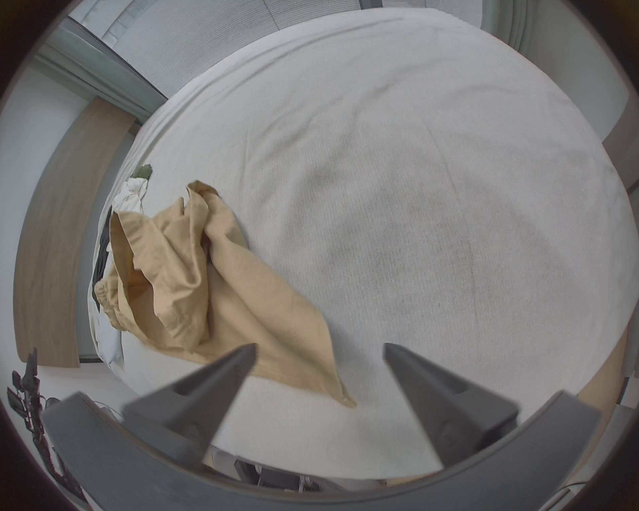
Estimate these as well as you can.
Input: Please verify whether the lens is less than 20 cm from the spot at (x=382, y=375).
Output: Yes
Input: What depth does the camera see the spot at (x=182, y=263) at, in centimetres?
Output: ~14 cm
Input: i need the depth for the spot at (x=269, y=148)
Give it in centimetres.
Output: ~20 cm
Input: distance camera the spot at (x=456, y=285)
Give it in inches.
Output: ~5 in
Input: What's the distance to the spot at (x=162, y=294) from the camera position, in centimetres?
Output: ~13 cm
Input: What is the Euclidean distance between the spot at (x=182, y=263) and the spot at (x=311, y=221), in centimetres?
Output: ~13 cm
